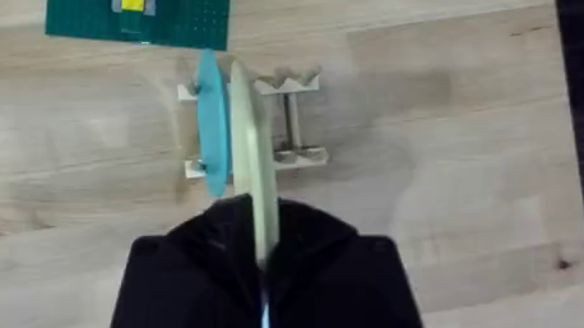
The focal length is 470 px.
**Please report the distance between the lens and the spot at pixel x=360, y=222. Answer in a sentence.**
It's roughly 44cm from the lens.

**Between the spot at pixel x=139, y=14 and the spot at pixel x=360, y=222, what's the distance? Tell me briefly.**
Roughly 26cm in a straight line.

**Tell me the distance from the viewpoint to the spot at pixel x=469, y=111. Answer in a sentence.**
I'd say 46cm.

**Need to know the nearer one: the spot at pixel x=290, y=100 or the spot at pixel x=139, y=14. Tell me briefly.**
Going with the spot at pixel x=139, y=14.

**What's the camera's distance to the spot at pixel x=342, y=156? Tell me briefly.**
About 44cm from the camera.

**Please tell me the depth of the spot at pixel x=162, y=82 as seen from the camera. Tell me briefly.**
About 42cm.

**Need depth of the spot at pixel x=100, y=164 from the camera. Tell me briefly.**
About 41cm.

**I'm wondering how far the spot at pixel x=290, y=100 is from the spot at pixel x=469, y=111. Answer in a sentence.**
It comes to 17cm.

